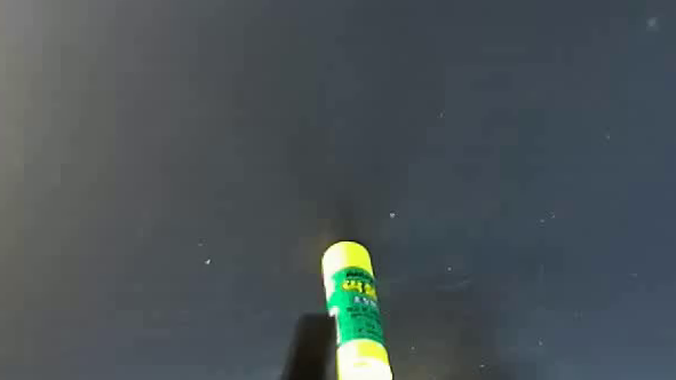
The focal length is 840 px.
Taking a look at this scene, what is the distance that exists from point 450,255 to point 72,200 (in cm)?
23.7

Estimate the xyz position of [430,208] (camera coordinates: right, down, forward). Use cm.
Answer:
(6.0, 1.2, 53.3)

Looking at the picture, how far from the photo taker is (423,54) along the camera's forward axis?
1.574 feet

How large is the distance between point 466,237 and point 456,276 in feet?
0.10

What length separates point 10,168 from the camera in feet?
1.64

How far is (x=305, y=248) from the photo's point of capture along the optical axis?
54.2 centimetres

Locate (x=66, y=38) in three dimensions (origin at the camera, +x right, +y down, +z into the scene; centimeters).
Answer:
(-14.1, -7.9, 46.3)

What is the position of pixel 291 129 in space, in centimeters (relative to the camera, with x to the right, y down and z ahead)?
(-2.7, -3.5, 49.9)

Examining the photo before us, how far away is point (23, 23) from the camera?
457 millimetres

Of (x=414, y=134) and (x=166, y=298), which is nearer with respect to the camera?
(x=414, y=134)

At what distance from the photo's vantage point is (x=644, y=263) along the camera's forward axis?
1.865 feet

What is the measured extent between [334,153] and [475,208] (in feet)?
0.33

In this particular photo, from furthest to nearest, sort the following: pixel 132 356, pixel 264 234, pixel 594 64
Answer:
pixel 132 356
pixel 264 234
pixel 594 64

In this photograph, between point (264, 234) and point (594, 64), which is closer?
point (594, 64)

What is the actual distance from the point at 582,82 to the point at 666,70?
0.169 feet

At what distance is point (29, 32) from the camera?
0.46 metres

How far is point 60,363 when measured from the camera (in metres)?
0.58

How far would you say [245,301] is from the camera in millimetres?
560

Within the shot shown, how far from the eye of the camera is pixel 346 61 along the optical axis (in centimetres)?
47.9

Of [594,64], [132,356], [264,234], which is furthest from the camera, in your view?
[132,356]

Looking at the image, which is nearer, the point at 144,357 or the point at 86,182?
the point at 86,182

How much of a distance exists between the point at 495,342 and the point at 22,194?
32.7 centimetres

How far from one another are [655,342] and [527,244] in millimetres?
147
